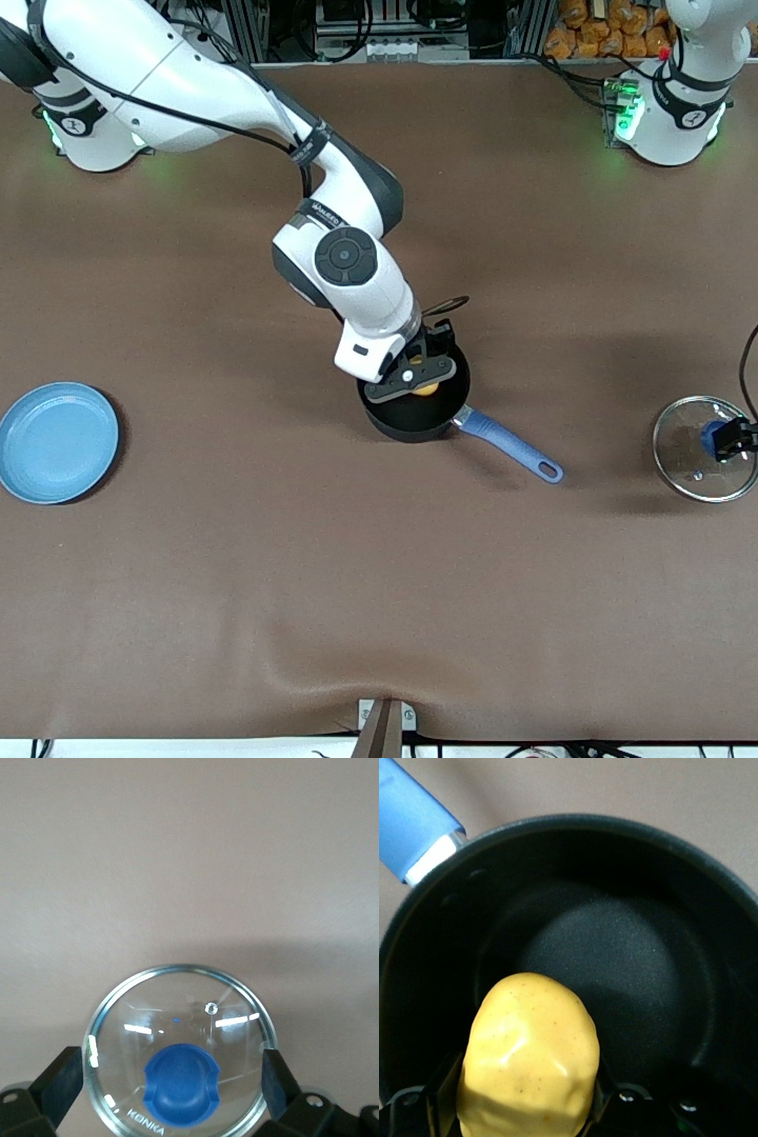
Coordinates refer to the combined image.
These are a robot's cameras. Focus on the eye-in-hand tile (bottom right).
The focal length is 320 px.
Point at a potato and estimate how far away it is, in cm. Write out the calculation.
Pixel: (529, 1066)
Edges: (466, 1052), (595, 1076)
Size in the image = √((595 - 466)² + (1076 - 1052)²) = 131 px
Actual size ≈ 5.5 cm
Depth = focal length × actual size / size in the image = 320 × 5.5 / 131 = 13.4 cm
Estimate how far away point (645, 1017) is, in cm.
19.1
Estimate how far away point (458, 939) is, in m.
0.183
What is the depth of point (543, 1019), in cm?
13.0
